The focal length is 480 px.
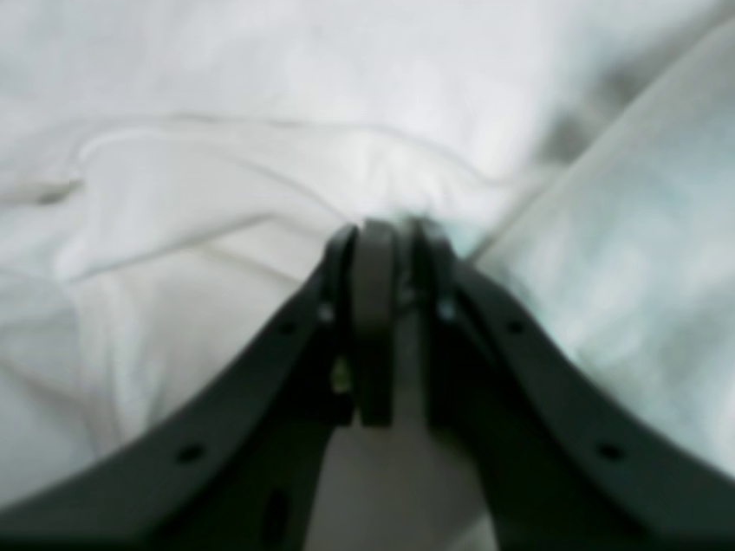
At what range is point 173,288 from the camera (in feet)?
0.440

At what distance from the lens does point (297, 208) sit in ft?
0.412

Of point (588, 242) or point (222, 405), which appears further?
point (588, 242)

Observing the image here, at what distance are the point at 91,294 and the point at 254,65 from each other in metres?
0.077

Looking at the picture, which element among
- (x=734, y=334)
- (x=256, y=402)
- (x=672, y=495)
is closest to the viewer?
(x=672, y=495)

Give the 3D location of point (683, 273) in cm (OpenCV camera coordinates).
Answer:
(7.2, -0.1, 10.2)

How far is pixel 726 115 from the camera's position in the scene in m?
0.100

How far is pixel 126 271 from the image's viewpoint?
0.136 meters

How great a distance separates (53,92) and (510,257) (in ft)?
0.456

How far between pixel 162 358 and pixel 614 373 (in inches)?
4.53

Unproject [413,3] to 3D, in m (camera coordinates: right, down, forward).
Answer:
(0.012, -0.070, 0.122)

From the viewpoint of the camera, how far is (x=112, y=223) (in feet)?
0.444

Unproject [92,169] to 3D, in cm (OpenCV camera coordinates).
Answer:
(-7.6, -2.9, 13.8)

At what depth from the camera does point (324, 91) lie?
12.9 cm

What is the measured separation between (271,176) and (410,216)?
38mm

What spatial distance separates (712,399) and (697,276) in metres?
0.027

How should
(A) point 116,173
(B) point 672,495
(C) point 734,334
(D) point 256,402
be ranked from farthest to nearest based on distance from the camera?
(A) point 116,173, (C) point 734,334, (D) point 256,402, (B) point 672,495

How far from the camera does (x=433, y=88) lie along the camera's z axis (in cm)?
12.3

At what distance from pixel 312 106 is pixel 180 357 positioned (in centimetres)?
7.7

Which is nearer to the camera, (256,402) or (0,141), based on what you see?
(256,402)

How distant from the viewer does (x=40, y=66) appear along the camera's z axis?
146mm

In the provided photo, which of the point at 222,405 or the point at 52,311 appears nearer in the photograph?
the point at 222,405

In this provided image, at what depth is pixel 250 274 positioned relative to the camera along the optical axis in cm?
13.0
